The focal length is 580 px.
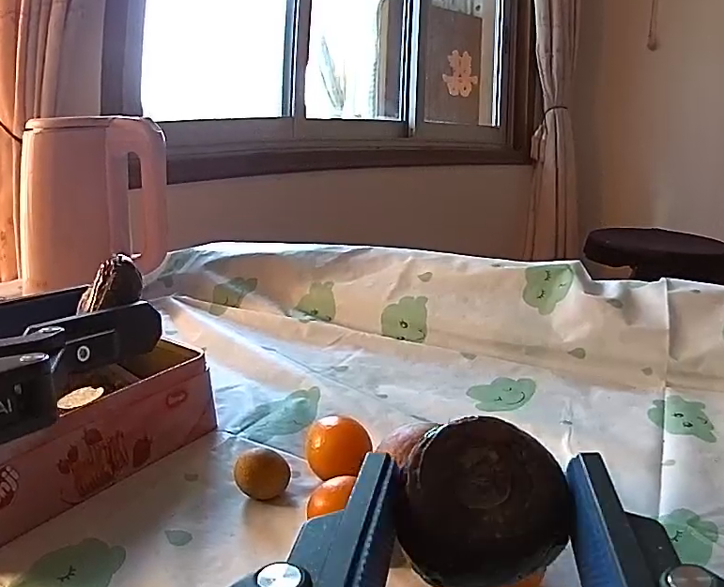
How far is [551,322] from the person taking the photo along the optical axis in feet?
1.442

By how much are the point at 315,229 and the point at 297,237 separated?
0.069 metres

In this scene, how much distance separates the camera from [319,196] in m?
1.697

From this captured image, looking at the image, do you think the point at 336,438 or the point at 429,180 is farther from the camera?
the point at 429,180

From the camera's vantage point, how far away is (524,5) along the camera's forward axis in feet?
7.307

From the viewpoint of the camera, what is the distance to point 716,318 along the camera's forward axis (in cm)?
38.9

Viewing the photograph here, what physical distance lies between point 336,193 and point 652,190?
1.502 metres

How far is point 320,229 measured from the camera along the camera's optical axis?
1721 millimetres

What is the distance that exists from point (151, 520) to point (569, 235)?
239.5cm

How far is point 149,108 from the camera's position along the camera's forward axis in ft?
4.507

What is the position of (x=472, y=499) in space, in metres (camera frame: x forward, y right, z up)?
(0.105, 0.020, -0.040)

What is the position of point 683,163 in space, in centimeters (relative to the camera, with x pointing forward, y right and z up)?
(219.9, 138.0, 59.3)

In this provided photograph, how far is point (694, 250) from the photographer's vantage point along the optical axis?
5.979 feet

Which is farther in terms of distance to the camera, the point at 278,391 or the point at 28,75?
the point at 28,75

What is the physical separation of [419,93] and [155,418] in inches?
72.95

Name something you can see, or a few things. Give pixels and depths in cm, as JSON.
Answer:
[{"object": "tin", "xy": [78, 461], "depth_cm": 26.7}]

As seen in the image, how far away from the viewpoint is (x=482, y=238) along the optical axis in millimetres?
2247
